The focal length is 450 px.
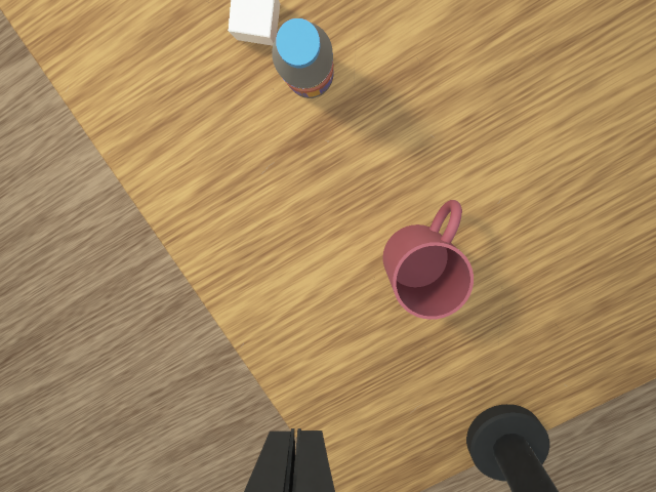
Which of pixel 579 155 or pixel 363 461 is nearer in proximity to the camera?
pixel 579 155

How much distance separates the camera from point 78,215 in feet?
4.411

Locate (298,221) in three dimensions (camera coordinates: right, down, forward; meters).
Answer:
(-0.031, -0.026, 0.478)

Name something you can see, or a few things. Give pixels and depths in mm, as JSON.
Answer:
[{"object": "mug", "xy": [429, 269], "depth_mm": 483}, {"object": "bottle", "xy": [302, 56], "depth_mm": 310}, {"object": "cube", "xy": [254, 21], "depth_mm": 400}]

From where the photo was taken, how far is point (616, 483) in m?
1.514

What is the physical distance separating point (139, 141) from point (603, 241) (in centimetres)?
49.7

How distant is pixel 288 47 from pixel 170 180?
22.3 cm

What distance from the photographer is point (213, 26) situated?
1.433ft

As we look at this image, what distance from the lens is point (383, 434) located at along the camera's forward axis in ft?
1.747

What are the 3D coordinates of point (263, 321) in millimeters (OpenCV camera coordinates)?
(-72, 85, 504)

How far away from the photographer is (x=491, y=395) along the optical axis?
51.9 centimetres

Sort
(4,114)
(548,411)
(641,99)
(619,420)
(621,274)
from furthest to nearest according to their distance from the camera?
(619,420), (4,114), (548,411), (621,274), (641,99)

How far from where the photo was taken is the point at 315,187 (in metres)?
0.469

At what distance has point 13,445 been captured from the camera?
1.525 m

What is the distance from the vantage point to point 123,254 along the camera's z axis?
136.9cm

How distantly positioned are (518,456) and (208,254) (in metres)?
0.392

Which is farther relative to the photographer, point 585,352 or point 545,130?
point 585,352

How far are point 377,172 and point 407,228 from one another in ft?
0.214
